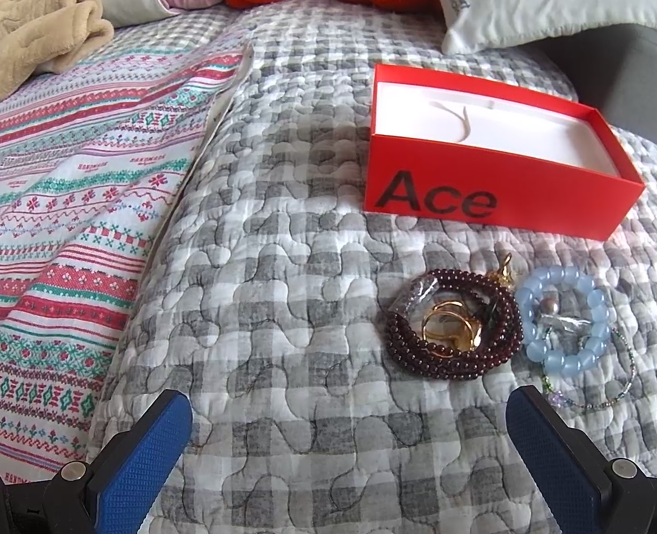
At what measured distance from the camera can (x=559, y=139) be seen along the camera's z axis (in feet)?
0.721

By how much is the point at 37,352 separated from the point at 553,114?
43.8 centimetres

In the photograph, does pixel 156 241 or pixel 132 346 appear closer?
pixel 132 346

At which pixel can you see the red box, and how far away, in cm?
(490, 201), 20.5 cm

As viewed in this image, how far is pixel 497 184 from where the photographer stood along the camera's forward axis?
193 mm

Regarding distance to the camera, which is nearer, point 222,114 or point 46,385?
point 46,385

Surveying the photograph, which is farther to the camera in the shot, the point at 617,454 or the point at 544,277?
the point at 544,277

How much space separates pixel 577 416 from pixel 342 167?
0.214 m

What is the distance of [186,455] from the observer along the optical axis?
140 millimetres

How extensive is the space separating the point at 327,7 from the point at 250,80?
1.126 feet

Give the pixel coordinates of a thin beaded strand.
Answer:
[621,386]

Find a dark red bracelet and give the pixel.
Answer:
(455,324)

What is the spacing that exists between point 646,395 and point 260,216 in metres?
0.261

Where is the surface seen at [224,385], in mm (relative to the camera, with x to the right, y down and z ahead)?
(-49, 54, 161)

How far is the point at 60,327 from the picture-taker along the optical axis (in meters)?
0.228

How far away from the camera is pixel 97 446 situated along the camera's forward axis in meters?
0.157

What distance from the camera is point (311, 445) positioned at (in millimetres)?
144

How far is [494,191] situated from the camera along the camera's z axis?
198 mm

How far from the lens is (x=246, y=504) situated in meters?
0.128

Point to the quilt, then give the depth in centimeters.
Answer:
[299, 291], 19.2 centimeters

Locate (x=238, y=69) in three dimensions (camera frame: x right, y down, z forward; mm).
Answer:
(-110, -233, 386)
